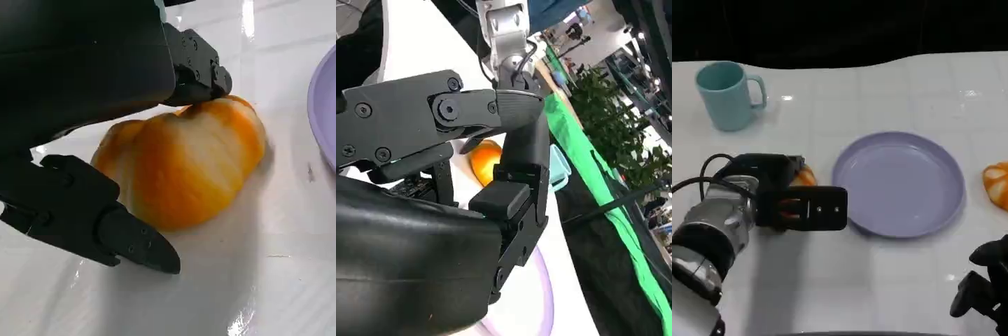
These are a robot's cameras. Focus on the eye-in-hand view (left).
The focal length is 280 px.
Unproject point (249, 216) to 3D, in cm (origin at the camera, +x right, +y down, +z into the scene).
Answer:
(4.2, 2.5, 14.0)

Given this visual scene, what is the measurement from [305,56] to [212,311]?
19.8 centimetres

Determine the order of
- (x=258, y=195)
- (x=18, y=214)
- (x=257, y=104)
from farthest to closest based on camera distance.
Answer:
(x=257, y=104)
(x=258, y=195)
(x=18, y=214)

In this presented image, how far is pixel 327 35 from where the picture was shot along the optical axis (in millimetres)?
219

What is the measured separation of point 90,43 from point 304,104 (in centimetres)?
15.6

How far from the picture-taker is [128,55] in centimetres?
7.4

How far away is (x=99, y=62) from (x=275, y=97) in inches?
6.19

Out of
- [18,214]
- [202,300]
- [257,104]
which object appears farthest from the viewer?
[257,104]

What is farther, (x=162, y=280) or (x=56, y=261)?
(x=56, y=261)

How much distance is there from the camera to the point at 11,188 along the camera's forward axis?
76mm

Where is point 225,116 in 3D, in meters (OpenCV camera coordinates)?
(0.029, -0.026, 0.140)

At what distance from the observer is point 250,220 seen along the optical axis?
0.138 meters

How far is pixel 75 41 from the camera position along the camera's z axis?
0.213 feet

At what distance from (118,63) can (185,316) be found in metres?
0.107

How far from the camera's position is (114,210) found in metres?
0.097

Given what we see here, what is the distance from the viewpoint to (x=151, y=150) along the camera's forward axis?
0.413 ft

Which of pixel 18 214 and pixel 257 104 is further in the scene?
pixel 257 104

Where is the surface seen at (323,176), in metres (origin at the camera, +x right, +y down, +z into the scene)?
(0.081, 0.005, 0.139)

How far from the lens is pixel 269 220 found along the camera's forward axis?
0.135m

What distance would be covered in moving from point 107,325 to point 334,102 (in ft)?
0.549

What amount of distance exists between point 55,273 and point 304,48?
0.244 meters

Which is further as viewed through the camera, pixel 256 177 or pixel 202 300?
pixel 256 177

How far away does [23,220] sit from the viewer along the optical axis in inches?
3.26
